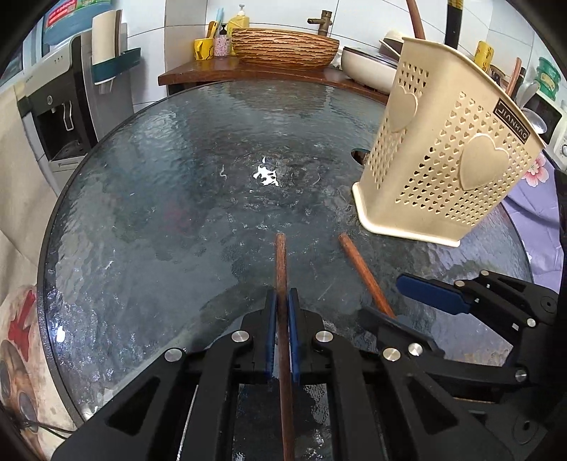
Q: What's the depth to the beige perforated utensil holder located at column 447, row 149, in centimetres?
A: 10.0cm
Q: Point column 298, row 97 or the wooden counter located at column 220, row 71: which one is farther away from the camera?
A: the wooden counter located at column 220, row 71
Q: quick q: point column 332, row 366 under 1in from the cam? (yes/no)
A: no
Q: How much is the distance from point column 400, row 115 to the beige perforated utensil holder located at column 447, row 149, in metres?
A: 0.039m
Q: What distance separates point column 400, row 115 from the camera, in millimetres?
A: 114mm
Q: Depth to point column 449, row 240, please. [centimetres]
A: 17.8cm
